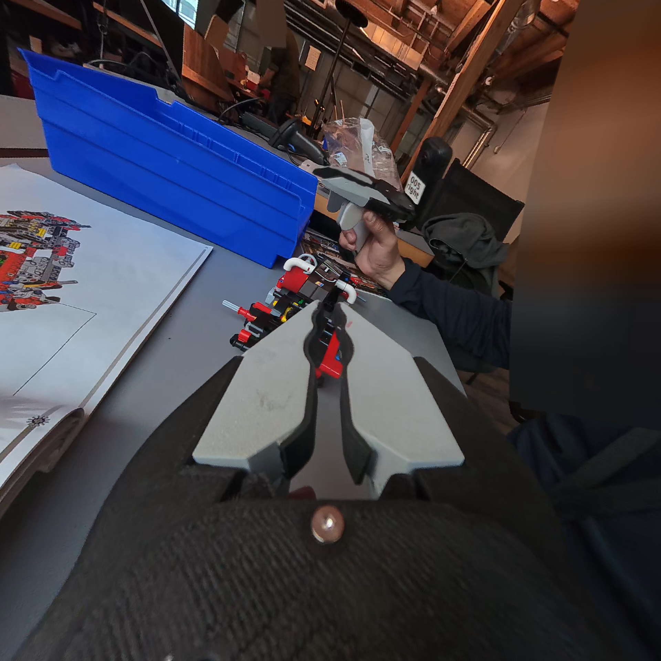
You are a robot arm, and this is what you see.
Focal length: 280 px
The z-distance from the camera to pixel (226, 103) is 81.9 centimeters.
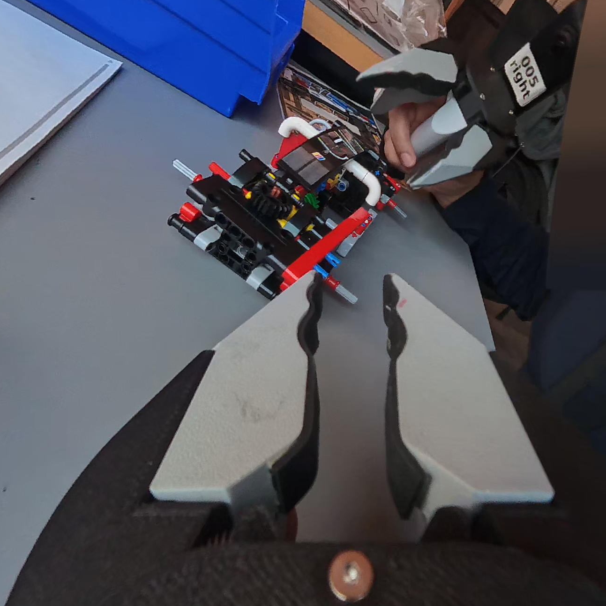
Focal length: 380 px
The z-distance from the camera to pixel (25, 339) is 15.5 centimeters.
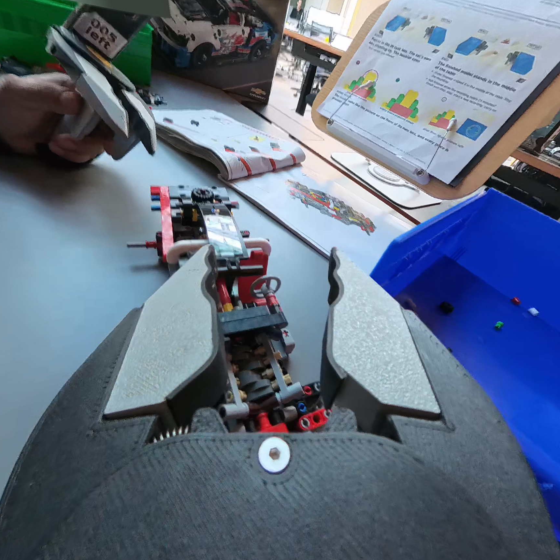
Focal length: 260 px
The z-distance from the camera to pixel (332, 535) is 4.2 centimeters.
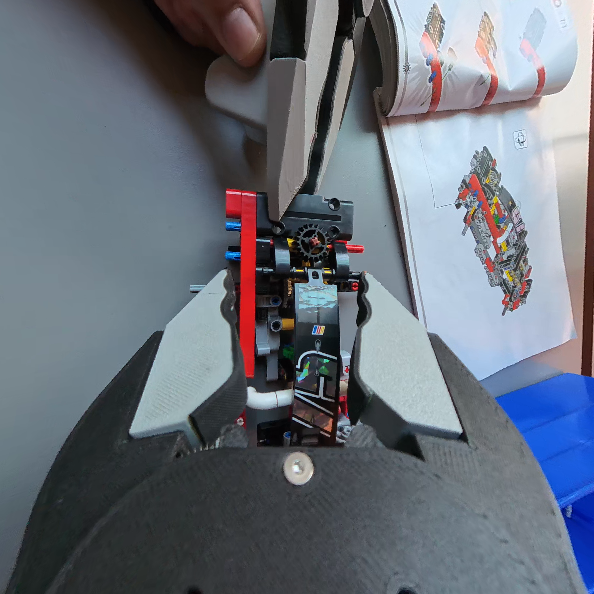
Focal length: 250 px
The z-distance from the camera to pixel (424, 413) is 6.4 centimeters.
